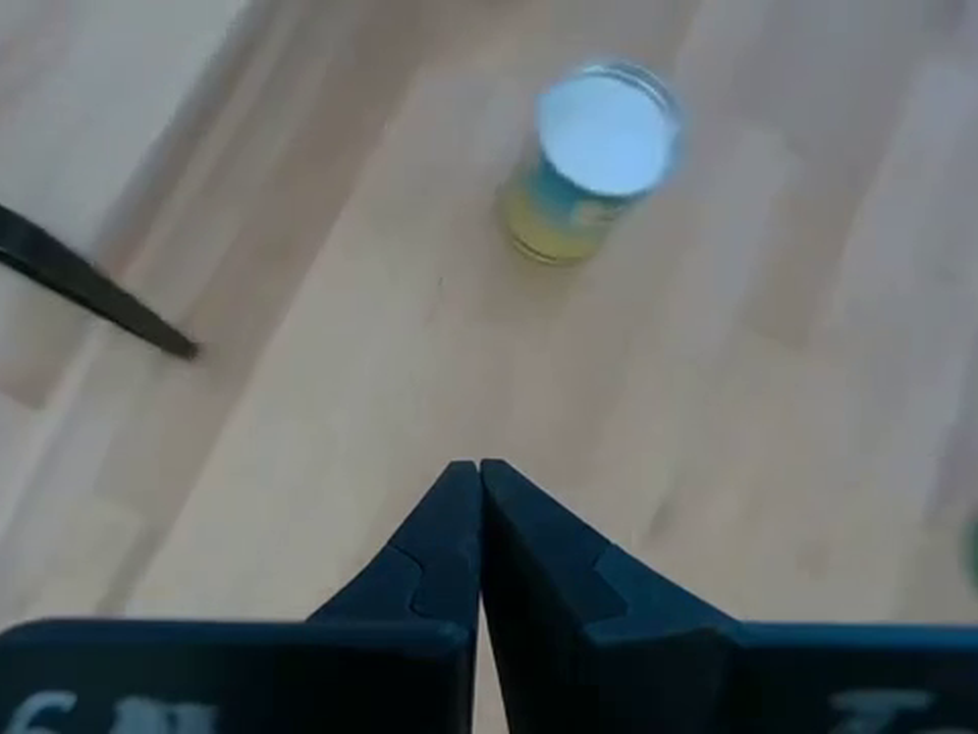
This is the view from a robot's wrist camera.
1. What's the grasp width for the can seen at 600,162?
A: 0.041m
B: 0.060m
B: 0.060m
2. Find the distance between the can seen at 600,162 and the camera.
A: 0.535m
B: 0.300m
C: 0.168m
B: 0.300m
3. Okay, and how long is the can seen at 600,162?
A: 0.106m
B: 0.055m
A: 0.106m
